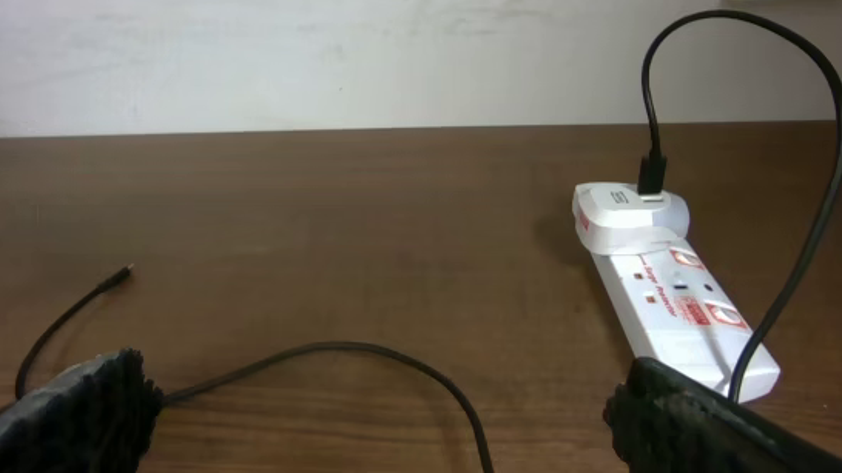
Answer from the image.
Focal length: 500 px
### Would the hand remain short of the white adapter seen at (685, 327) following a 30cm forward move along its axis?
no

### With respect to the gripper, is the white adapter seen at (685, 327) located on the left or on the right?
My answer: right.

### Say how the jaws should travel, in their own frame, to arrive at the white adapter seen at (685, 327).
It's 17.1cm right, 11.8cm down and 15.9cm forward.

